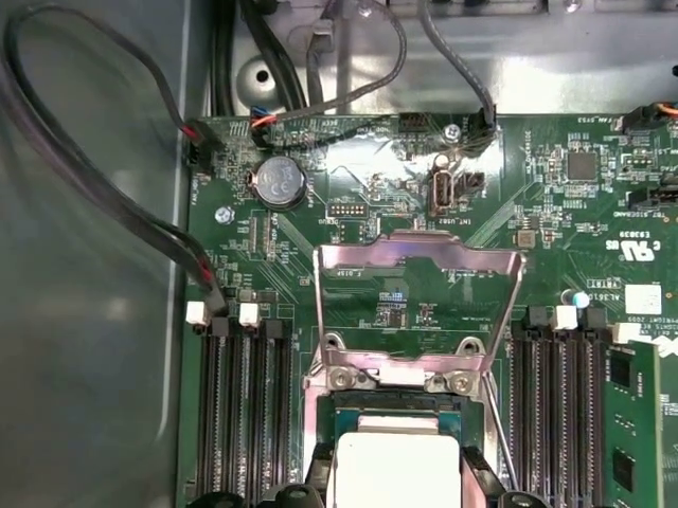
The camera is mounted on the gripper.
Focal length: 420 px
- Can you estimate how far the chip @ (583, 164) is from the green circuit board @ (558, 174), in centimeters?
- Roughly 1.0 cm
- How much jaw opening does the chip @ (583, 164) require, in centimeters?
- Roughly 1.1 cm
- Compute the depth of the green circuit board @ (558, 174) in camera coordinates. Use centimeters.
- Roughly 16.9 cm
